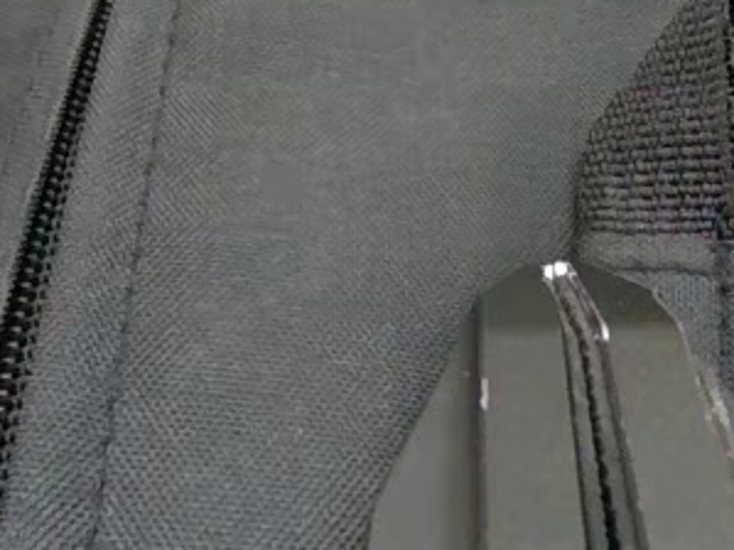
less depth (the spot at (541, 396) vs the spot at (249, 290)): the spot at (541, 396)
less depth (the spot at (278, 232) vs the spot at (541, 450)): the spot at (541, 450)
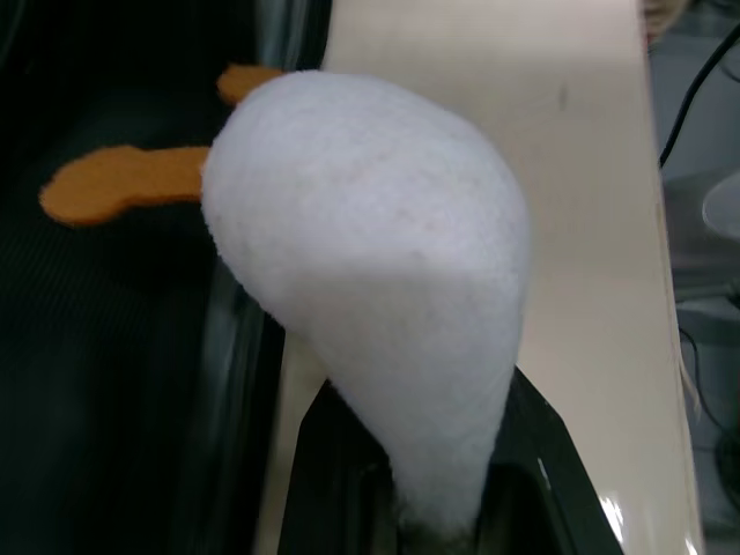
less depth (the spot at (353, 412) vs the spot at (404, 17)): the spot at (353, 412)
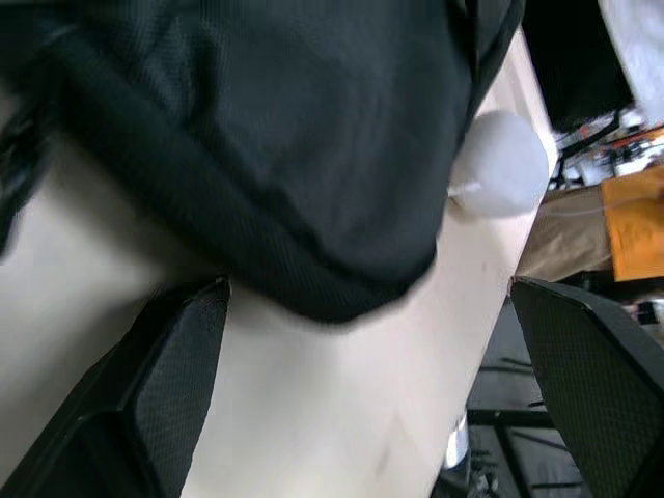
less depth (the spot at (150, 267) vs the spot at (390, 440)): the spot at (150, 267)
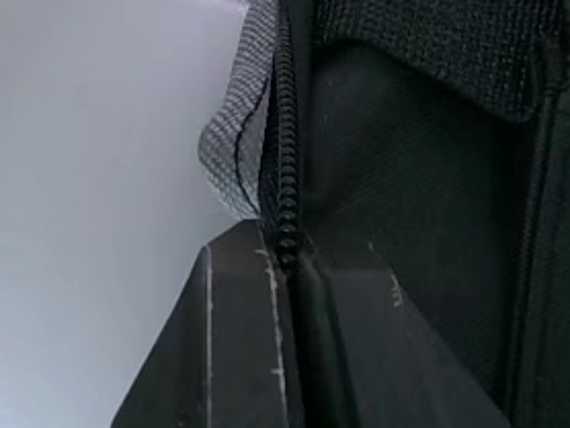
less depth (the spot at (402, 132) vs the spot at (439, 349)): the spot at (439, 349)
